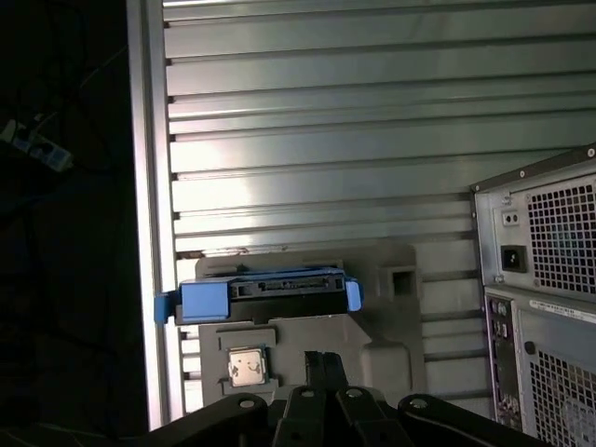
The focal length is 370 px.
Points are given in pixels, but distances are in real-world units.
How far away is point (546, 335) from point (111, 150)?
4.166 feet

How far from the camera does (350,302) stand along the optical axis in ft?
0.668

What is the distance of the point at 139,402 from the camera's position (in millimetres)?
1168

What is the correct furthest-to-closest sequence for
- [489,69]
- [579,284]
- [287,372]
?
[489,69] → [287,372] → [579,284]

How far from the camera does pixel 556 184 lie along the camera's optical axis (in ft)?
0.889

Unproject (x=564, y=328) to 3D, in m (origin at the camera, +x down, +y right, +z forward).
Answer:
(0.070, 0.187, 0.255)

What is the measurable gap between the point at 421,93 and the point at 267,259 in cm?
23.3

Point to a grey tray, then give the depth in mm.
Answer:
(382, 316), 363 mm

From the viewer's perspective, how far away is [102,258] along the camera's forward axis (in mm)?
1180

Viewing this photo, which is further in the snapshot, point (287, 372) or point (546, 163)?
point (287, 372)

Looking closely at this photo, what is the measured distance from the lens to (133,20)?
37.7 centimetres

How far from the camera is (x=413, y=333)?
364 millimetres

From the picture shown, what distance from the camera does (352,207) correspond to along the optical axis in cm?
37.4

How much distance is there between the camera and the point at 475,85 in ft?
1.250

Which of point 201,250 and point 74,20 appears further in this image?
point 74,20

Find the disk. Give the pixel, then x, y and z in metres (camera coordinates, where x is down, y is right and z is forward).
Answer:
(266,291), at (0.036, -0.018, 0.213)

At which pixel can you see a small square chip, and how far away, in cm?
(247, 365), 34.5 cm

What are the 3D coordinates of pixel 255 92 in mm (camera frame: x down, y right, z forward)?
(-139, -43, 377)

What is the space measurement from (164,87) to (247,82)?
85 mm

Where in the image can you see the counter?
(307, 113)

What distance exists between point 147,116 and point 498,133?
1.190 ft
